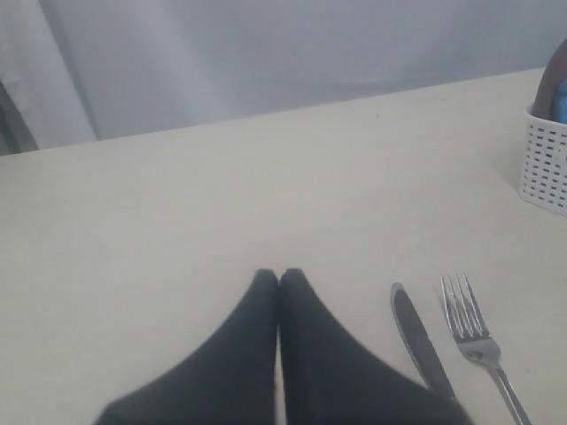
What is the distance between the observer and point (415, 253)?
383 millimetres

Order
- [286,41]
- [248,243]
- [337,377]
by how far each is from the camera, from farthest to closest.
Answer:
[286,41] > [248,243] > [337,377]

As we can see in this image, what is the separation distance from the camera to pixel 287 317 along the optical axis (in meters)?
0.090

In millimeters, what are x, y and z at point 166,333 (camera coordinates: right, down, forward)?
(-90, 111, 346)

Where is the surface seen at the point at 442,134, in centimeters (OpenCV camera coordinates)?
(20.7, -7.6, 56.4)

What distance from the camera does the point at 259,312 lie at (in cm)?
9.0

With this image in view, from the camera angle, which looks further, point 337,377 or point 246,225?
point 246,225

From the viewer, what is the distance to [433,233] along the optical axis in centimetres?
40.2

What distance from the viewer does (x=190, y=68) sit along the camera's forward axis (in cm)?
74.1

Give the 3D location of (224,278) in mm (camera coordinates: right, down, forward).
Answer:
(-51, 76, 386)

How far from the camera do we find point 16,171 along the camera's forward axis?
0.628m

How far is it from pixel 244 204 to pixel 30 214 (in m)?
0.261

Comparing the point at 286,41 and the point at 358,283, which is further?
the point at 286,41

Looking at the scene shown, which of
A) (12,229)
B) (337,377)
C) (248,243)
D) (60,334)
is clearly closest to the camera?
(337,377)

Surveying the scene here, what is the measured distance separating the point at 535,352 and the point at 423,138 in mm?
319

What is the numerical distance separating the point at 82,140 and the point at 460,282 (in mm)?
652

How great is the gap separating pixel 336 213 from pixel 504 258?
156mm

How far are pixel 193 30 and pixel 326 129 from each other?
11.17 inches

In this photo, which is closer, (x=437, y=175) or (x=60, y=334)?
(x=60, y=334)

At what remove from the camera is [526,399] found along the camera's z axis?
26.9 centimetres

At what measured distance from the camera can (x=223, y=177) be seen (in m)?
0.537

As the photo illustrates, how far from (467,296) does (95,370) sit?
285 millimetres

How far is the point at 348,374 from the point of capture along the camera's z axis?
6.6cm
